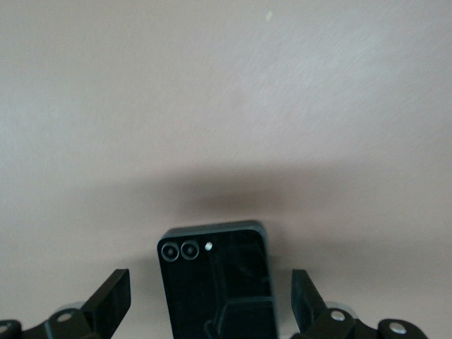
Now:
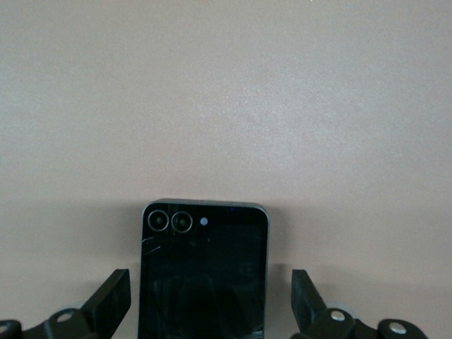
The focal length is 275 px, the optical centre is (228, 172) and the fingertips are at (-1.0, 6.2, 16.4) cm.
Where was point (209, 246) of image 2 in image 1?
[216, 267]
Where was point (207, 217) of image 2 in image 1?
[210, 242]
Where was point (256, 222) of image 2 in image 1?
[253, 241]
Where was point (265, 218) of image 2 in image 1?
[261, 237]
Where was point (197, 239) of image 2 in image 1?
[205, 262]
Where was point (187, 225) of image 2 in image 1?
[195, 252]
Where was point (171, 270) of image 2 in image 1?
[189, 290]
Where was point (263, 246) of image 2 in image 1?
[263, 260]
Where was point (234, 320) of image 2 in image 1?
[249, 324]
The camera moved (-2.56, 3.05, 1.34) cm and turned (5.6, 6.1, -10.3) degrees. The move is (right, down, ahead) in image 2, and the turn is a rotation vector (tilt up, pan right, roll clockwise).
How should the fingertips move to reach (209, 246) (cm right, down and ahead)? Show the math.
Match in image 1: (216, 267)
Lens distortion: small
Corrected for the turn = (216, 267) rotated by (-5.6, -6.1, 10.3) degrees = (165, 293)
Parallax in y = 293 - 246 = 47 px
Pixels from centre = 293 - 172 = 121 px
Depth = (focal length * move down - pixels from centre * move ahead) / parallax = (275 * 3.05 - 121 * 1.34) / 47 = (838.75 - 162.14) / 47 = 676.61 / 47 = 14.4 cm
Right of the camera = (x - centre x) * depth / focal length = (209 - 228) * 14.4 / 275 = -1.0 cm
Down from the camera = (y - centre y) * depth / focal length = (246 - 172) * 14.4 / 275 = 3.9 cm
Offset = (right, down, depth) - fingertips = (-1.0, 3.9, 14.4) - (-1.0, 6.2, 16.4) = (0.0, -2.3, -2.0) cm
If I closed now, would that point be between the fingertips? no
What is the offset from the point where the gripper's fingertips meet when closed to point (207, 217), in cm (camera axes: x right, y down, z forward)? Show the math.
Match in image 1: (210, 242)
Lens distortion: small
Corrected for the turn = (210, 242) rotated by (-5.6, -6.1, 10.3) degrees = (164, 265)
Parallax in y = 265 - 217 = 48 px
Pixels from centre = 265 - 172 = 93 px
Depth = (focal length * move down - pixels from centre * move ahead) / parallax = (275 * 3.05 - 93 * 1.34) / 48 = (838.75 - 124.62) / 48 = 714.13 / 48 = 14.9 cm
Right of the camera = (x - centre x) * depth / focal length = (207 - 228) * 14.9 / 275 = -1.1 cm
Down from the camera = (y - centre y) * depth / focal length = (217 - 172) * 14.9 / 275 = 2.4 cm
Offset = (right, down, depth) - fingertips = (-1.1, 2.4, 14.9) - (-1.0, 6.2, 16.4) = (-0.1, -3.8, -1.5) cm
If I closed now, would that point be between the fingertips? no
